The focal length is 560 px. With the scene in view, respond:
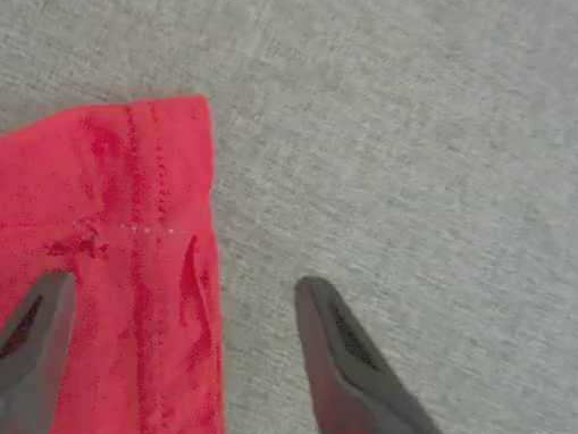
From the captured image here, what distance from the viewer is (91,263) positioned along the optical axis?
0.113m

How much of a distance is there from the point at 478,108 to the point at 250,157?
0.206 feet

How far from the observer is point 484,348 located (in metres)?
0.156

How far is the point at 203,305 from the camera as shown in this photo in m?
0.122

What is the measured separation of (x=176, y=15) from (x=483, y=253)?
0.318 feet

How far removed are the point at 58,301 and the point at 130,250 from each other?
0.086 feet

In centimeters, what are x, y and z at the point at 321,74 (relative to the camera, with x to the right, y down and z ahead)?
(0.7, -3.4, 14.1)

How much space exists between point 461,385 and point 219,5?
0.112m

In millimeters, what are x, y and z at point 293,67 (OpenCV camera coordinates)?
(1, -36, 138)

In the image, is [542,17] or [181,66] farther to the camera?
[542,17]

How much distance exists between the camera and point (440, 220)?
0.152 meters

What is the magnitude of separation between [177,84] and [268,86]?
0.022 metres

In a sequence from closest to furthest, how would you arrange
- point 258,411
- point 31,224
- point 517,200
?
point 31,224, point 258,411, point 517,200

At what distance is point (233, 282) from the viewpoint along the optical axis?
0.429ft

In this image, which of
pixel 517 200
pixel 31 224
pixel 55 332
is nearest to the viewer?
pixel 55 332

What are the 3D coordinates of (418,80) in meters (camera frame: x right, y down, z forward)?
(0.031, -0.034, 0.151)

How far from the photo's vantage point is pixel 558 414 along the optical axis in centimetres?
16.4

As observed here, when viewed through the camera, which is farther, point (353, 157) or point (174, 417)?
point (353, 157)

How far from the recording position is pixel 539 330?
0.532ft

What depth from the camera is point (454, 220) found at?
0.503 feet

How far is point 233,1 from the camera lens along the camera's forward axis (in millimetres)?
132

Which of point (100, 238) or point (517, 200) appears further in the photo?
point (517, 200)

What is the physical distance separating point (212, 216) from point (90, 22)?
2.03 inches
